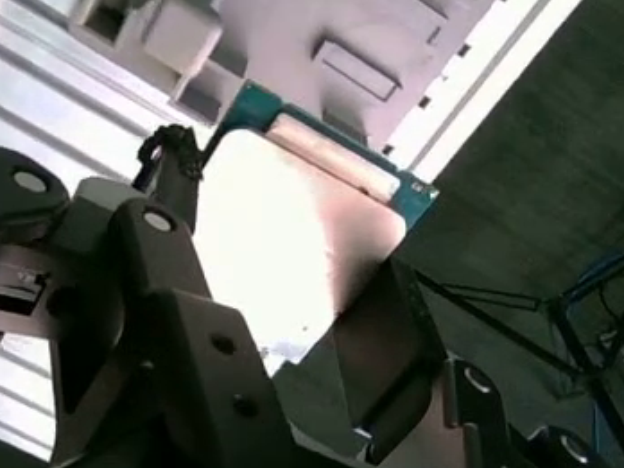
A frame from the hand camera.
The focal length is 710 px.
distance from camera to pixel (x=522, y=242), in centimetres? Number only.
147.8
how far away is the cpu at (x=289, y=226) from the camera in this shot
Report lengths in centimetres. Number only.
14.8
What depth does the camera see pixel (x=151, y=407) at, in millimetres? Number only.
87
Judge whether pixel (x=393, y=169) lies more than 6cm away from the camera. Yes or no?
Yes.
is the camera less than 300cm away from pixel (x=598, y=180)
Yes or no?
Yes.
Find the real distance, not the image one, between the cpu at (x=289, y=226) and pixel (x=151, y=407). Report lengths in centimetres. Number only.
6.7
